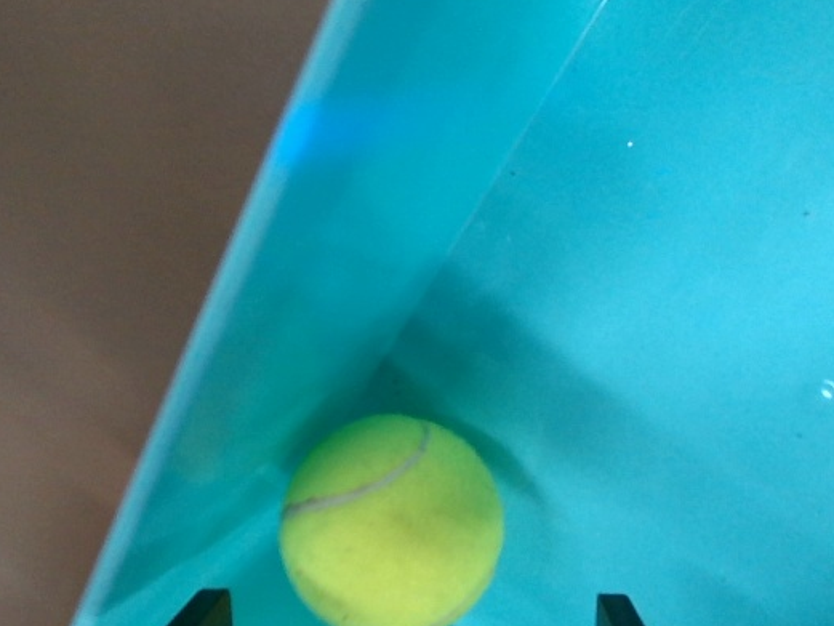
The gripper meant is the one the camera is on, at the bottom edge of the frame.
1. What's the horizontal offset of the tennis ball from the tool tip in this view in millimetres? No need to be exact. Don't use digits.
Left seven millimetres.
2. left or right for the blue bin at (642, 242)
Right.
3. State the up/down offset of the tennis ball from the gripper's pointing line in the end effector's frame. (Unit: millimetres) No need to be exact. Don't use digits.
Up nineteen millimetres.
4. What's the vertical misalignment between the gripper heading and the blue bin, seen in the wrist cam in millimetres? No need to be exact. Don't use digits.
Up ninety-six millimetres.
